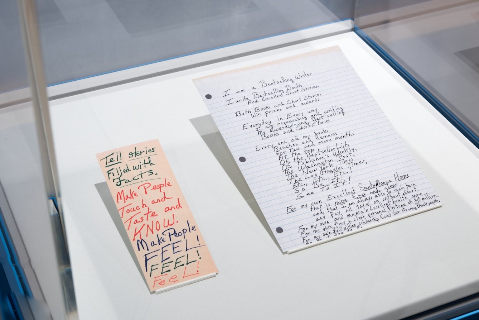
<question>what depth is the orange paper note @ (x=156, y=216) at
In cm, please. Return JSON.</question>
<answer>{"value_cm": 83.1}</answer>
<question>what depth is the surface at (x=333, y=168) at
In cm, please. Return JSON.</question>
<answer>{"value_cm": 89.9}</answer>
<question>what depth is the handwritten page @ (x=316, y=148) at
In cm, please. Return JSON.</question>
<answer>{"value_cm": 91.1}</answer>
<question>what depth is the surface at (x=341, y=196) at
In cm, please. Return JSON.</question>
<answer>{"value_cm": 87.9}</answer>
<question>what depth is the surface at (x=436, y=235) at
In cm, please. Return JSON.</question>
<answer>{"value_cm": 86.8}</answer>
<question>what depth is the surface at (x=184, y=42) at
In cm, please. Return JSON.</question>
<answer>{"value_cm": 110.2}</answer>
